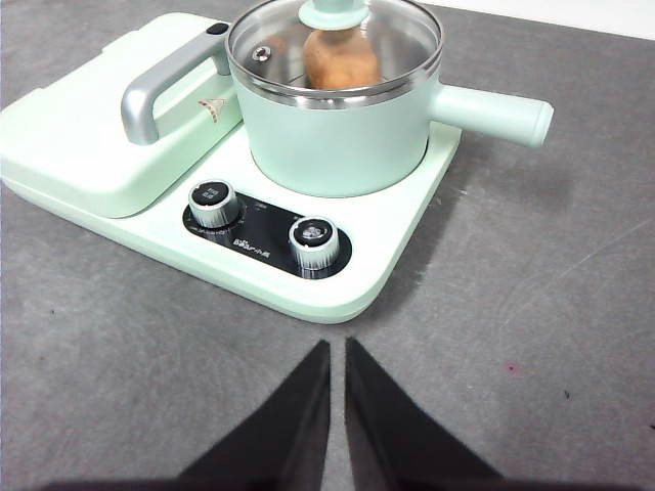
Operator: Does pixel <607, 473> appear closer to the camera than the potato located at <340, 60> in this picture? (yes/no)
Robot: Yes
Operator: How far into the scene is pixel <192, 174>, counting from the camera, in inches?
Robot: I'd estimate 15 inches.
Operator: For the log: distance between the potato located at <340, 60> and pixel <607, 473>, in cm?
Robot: About 32 centimeters, straight-line.
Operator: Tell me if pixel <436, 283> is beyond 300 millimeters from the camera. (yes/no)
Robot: Yes
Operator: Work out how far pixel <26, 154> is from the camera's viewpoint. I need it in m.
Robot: Its depth is about 0.35 meters.
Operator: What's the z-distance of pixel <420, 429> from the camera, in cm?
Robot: I'd say 8 centimeters.
